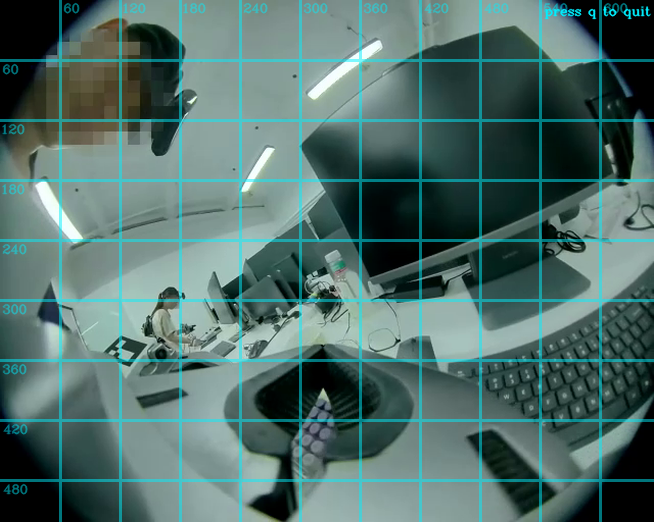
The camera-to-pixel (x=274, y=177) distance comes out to 3.6m.
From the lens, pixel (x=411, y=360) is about 0.2m away.
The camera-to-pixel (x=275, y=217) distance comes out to 4.5m.
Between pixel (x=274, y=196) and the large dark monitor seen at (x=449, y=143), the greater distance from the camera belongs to pixel (x=274, y=196).
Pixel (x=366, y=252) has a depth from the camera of 0.3m.
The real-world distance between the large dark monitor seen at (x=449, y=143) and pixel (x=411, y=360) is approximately 0.3m.
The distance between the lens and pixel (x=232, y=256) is 3.3m.
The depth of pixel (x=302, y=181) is 3.5m.
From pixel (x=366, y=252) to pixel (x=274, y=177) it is 4.4m.
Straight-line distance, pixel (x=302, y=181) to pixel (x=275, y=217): 1.5m.
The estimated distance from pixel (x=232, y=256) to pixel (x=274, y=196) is 2.1m.
